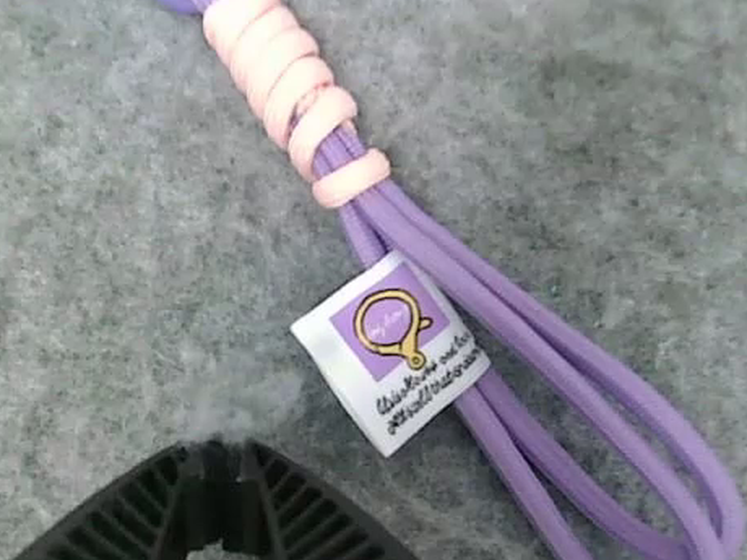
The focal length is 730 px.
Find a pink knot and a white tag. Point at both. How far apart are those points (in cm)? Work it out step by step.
Pink knot: pixel (284, 60), depth: about 13.7 cm
White tag: pixel (390, 354), depth: about 13.0 cm
Offset across the image: about 5.8 cm
Depth offset = 13.7 - 13.0 = 0.7 cm
Distance = sqrt(offset across the image^2 + depth offset^2) = sqrt(5.8^2 + 0.7^2) = 5.8 cm
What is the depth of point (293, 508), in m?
0.112
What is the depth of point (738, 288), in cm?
14.1
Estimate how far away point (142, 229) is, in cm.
14.0
